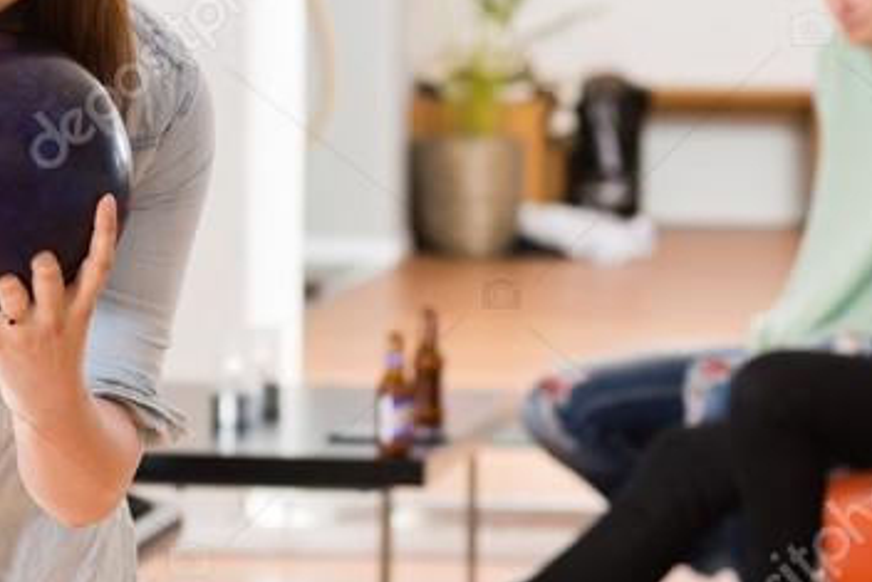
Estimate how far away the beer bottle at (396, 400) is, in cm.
525.0
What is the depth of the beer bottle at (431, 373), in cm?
542.2
